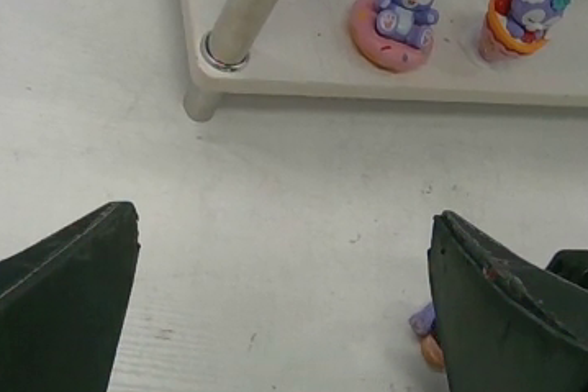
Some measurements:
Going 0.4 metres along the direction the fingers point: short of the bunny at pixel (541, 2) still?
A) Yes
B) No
B
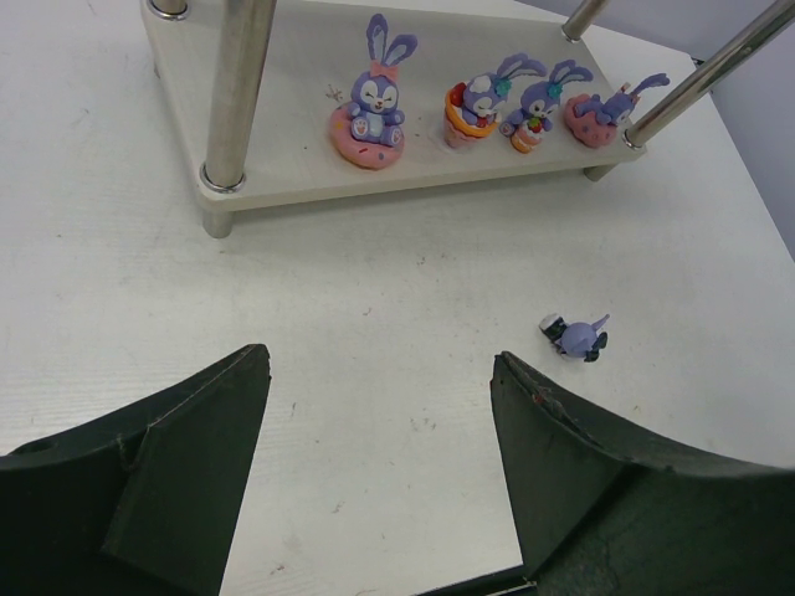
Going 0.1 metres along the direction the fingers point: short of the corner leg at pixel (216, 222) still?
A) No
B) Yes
B
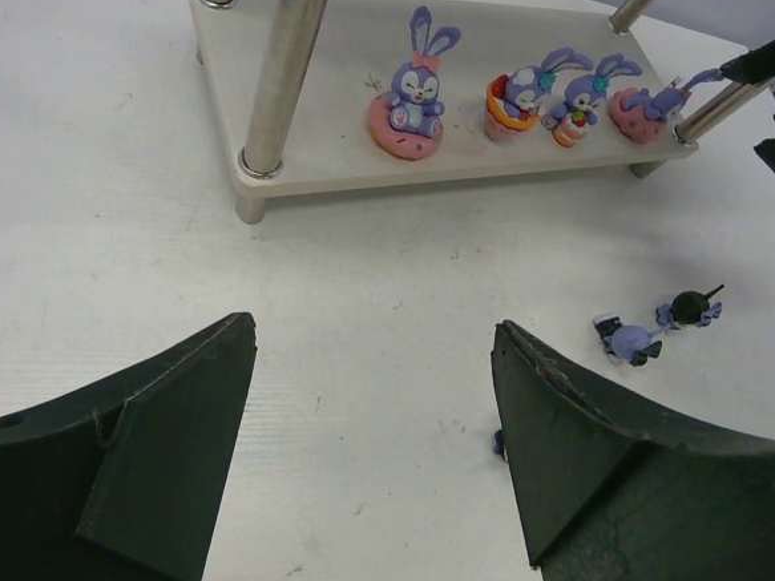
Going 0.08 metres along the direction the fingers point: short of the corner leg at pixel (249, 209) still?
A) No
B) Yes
B
